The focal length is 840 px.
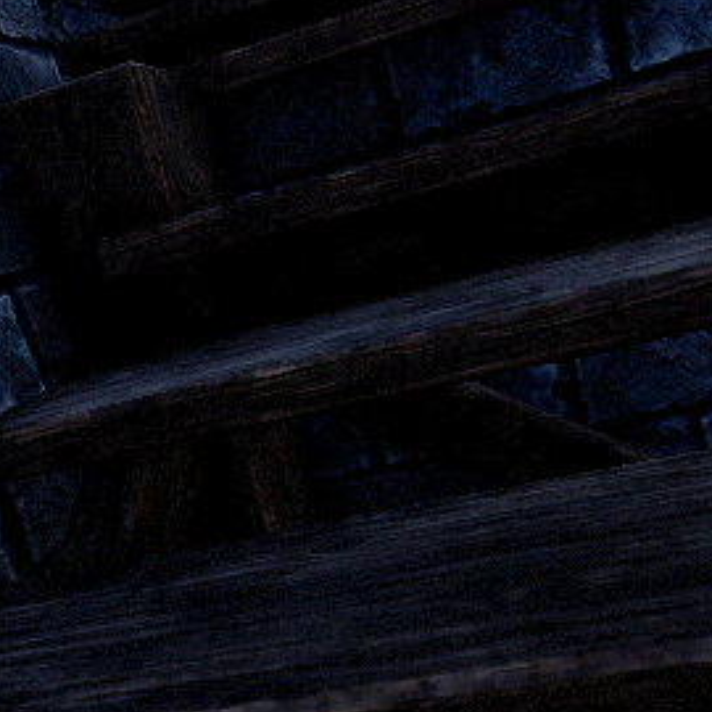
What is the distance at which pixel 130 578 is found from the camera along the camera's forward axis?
0.94 meters

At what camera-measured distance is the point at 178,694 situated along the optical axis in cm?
68

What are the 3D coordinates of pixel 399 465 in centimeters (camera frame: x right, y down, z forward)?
(8, 20, 158)

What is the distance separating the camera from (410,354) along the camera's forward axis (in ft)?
2.94

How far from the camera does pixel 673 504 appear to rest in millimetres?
772

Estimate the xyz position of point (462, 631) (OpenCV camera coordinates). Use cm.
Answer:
(8, 21, 66)

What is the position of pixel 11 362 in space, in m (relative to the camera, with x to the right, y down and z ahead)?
(-0.48, 0.01, 1.17)

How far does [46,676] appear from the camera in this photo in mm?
770

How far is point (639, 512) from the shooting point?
30.5 inches

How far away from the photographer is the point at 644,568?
681mm

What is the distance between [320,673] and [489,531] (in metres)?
0.24

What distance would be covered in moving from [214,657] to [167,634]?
0.28ft

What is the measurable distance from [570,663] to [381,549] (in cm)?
28

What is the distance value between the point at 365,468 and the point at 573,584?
36.1 inches

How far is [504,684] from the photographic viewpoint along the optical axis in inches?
23.4

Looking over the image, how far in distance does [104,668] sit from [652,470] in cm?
56

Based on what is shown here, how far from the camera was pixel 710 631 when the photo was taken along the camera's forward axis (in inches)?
22.9
